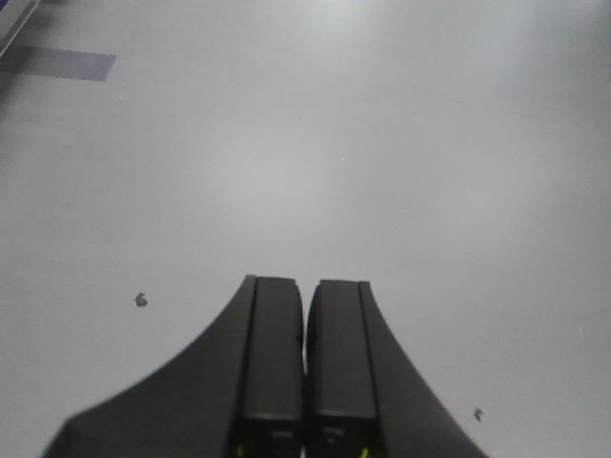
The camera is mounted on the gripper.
Q: What's the distance from my viewpoint to pixel (62, 404)?
A: 3.1 ft
Q: Give the depth of pixel (417, 96) relative to the camera.
A: 5.1 ft
Q: how far away is pixel (318, 199) from pixel (107, 182)
A: 1.8 ft
Q: Estimate the distance from the camera to pixel (106, 91).
A: 4.9 ft
Q: Which one's further back, pixel (515, 47) or pixel (107, 182)?
A: pixel (515, 47)
Q: Pixel (62, 404) and pixel (106, 91): distance?
A: 3.1 ft
Q: What depth would a depth sensor at the camera report for pixel (318, 199)?
A: 4.2 ft
Q: Where along the depth axis is pixel (124, 110), counting from the camera?
A: 4.8 ft
